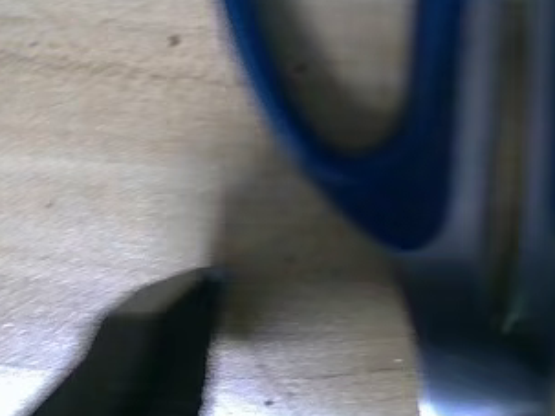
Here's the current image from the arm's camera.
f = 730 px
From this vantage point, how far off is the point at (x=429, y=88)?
3.8 inches

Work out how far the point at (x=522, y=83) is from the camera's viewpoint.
3.9 inches

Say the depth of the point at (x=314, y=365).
4.2 inches

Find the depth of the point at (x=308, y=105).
4.0 inches

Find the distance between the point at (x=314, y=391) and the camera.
4.2 inches

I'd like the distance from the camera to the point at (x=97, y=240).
4.3 inches

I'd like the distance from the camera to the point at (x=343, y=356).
4.1 inches

